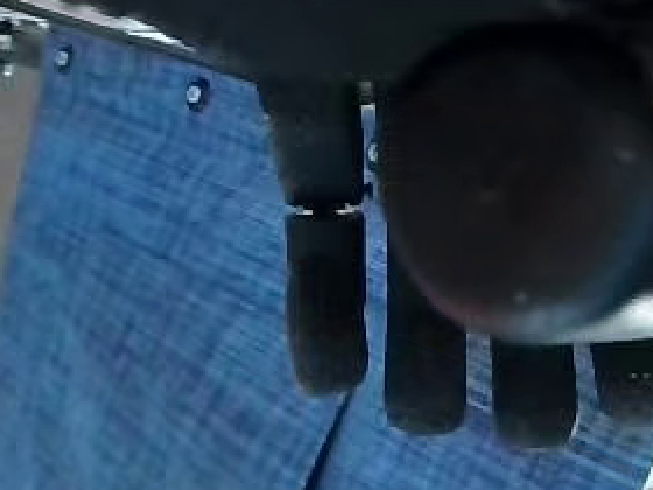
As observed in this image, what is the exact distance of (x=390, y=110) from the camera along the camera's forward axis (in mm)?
81

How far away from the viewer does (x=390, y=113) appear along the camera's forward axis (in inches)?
3.19

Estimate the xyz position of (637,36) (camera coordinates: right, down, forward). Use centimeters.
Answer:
(3.1, -2.1, 6.8)

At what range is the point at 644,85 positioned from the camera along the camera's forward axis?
65mm

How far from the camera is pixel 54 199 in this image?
0.44 m

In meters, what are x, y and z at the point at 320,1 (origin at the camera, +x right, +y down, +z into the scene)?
(0.000, -0.021, 0.065)

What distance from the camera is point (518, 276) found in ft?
0.22

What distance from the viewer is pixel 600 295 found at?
0.06 metres

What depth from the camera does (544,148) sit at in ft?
0.22

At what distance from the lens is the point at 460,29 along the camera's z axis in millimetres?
74

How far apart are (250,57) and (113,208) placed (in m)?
0.34

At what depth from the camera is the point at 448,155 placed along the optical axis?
75 millimetres

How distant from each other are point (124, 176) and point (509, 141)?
0.34m

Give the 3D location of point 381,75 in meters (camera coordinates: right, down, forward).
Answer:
(0.006, -0.018, 0.080)
